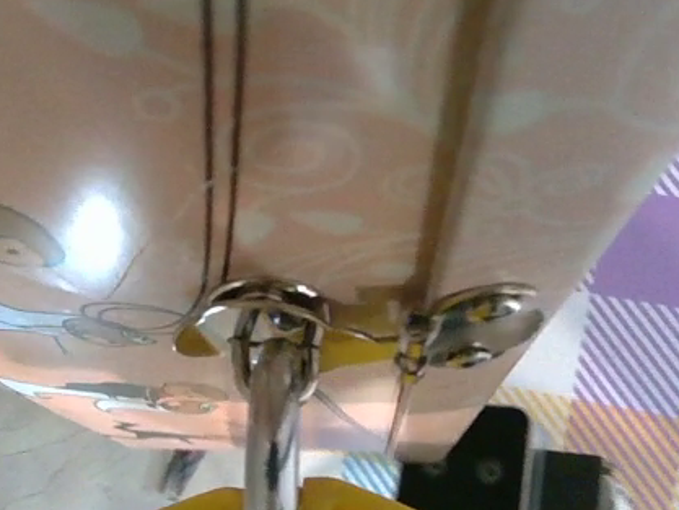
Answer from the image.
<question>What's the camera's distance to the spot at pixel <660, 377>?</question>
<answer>542 mm</answer>
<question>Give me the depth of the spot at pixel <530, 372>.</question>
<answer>554 mm</answer>
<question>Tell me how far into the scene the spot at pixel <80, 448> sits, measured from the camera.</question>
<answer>220 mm</answer>
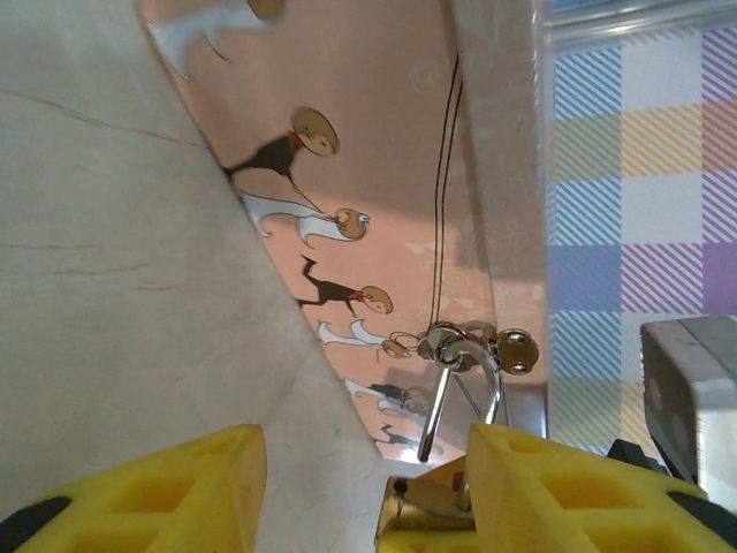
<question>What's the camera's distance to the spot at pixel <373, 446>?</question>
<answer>236 mm</answer>
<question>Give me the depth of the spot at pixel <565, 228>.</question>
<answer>614 mm</answer>
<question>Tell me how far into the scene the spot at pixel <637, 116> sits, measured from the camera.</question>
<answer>586 mm</answer>
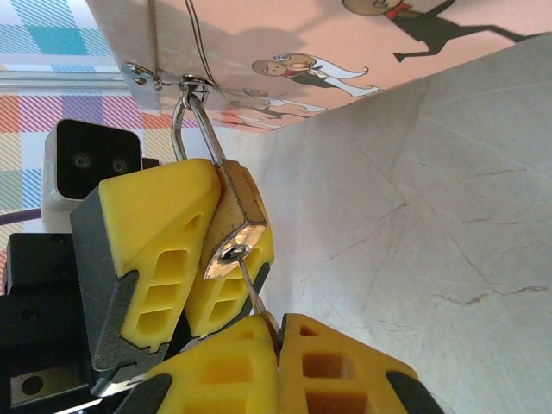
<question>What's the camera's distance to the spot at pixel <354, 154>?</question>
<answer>209 mm</answer>
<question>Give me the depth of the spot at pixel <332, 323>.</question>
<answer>262 mm</answer>
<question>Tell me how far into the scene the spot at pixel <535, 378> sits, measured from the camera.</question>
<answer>113 mm</answer>
